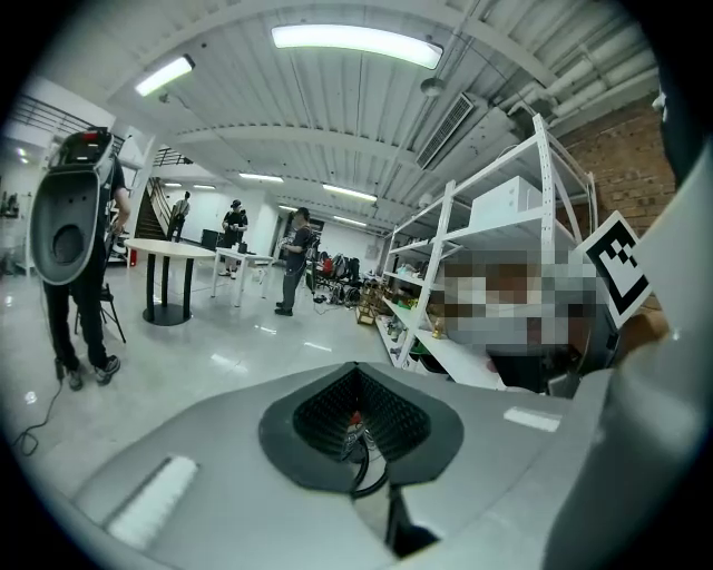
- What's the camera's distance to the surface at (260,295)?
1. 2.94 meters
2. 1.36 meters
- 1
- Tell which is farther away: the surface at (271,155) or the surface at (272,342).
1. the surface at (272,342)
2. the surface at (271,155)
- 2
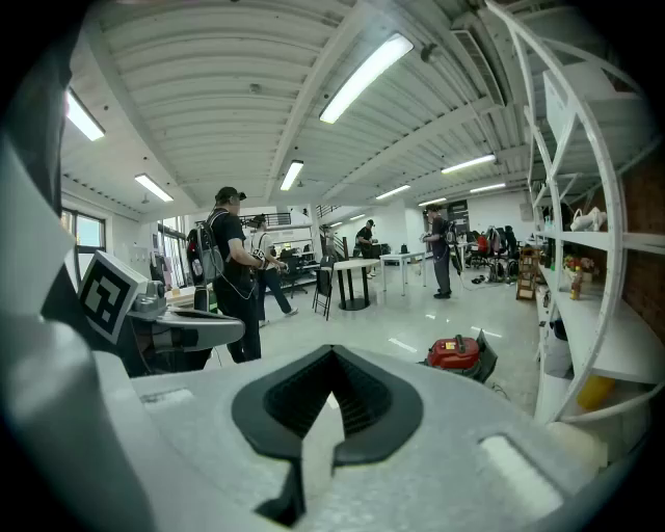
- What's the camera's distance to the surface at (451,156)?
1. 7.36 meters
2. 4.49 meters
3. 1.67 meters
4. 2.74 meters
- 4
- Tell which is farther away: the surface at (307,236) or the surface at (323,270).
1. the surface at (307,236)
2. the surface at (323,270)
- 1
